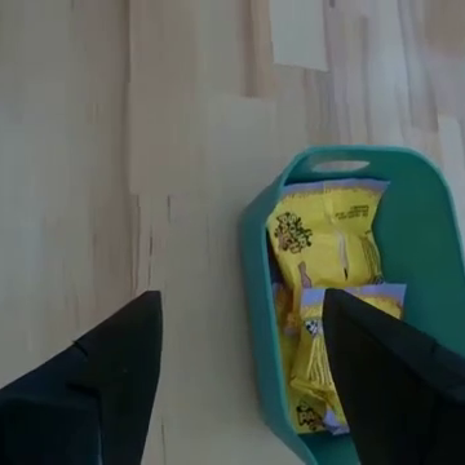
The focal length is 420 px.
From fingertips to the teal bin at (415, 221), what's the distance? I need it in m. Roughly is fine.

0.17

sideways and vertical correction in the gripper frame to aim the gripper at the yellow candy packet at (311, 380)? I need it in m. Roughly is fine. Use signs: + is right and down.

0.05, 0.08

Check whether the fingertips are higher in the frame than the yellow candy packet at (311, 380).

yes

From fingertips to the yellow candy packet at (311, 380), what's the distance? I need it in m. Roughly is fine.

0.12

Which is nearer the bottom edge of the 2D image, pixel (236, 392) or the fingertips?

pixel (236, 392)

